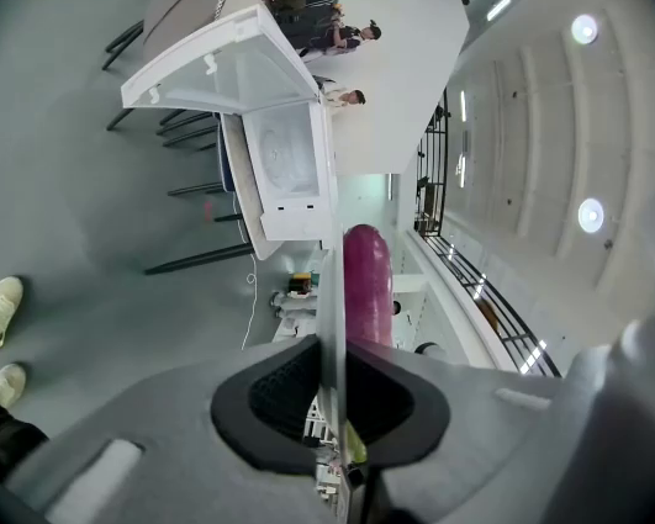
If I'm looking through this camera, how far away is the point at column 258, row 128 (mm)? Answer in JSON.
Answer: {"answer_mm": 454}
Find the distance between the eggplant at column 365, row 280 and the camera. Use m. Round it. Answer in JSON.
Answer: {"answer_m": 0.13}
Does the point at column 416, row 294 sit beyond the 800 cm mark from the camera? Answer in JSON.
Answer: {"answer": false}
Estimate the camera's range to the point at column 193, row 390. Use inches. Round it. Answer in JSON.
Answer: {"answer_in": 2}
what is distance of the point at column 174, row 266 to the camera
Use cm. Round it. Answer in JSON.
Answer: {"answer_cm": 72}
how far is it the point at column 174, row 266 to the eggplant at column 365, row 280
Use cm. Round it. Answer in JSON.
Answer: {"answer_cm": 94}
